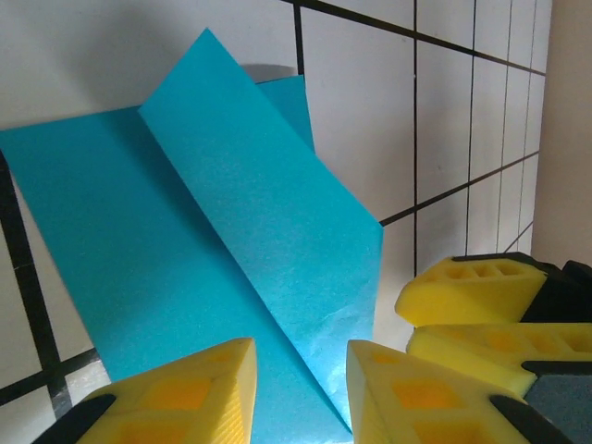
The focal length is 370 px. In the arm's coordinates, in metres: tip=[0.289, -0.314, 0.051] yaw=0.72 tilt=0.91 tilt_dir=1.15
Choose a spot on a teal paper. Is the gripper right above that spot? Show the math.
Teal paper: pixel (305, 242)
Going straight down, the gripper lands at: (206, 317)
Error right in the image ≈ 0.027 m
Error up in the image ≈ 0.024 m
Image right, in the arm's axes = (cos(yaw), sin(yaw)) = (cos(0.72), sin(0.72)) = (0.752, 0.659)
Image up, in the arm's axes = (-sin(yaw), cos(yaw)) = (-0.659, 0.752)
Move = error right × image right + error up × image up = 0.027 × (0.752, 0.659) + 0.024 × (-0.659, 0.752) = (0.004, 0.036) m
Goal = tip + move = (0.289, -0.314) + (0.004, 0.036) = (0.293, -0.278) m
Length of the move = √(0.004² + 0.036²) = 0.036 m
Lined up (within 0.02 m)? 0.036 ≥ 0.02, so no
